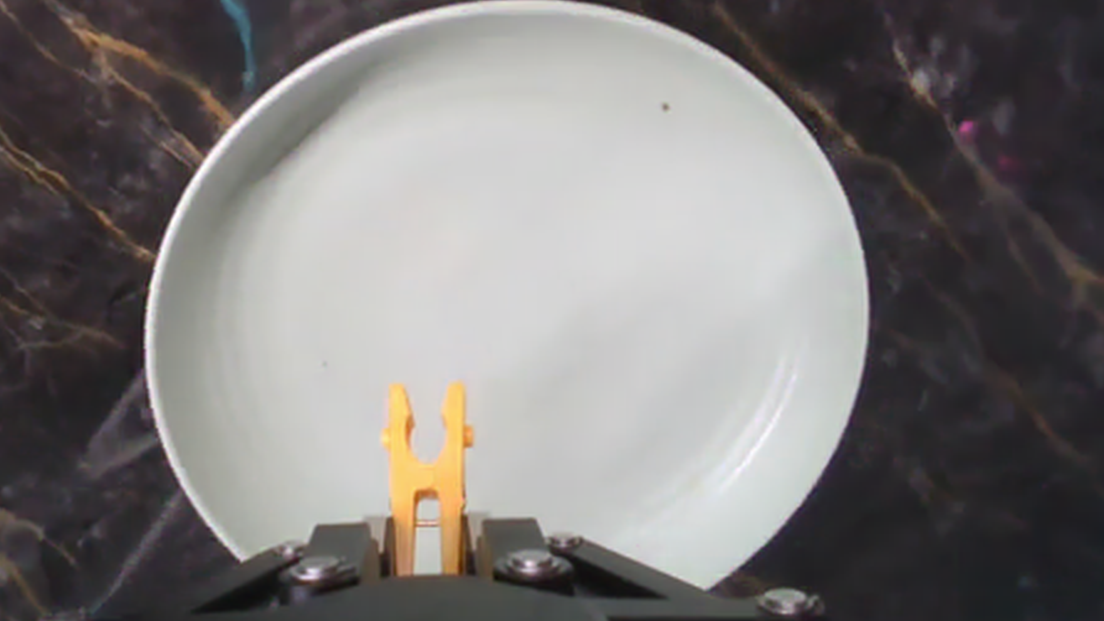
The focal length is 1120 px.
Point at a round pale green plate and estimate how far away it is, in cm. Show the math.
Pixel: (511, 189)
Endpoints: (159, 263), (871, 308)
Apparent size = sqrt((871 - 159)^2 + (308 - 263)^2) = 713 px
Physical size ≈ 19.1 cm
Distance from the camera = focal length * physical size / apparent size = 1120 * 19.1 / 713 = 30.0 cm
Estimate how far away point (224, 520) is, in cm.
31.8
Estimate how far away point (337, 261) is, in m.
0.32
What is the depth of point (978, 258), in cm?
33.6
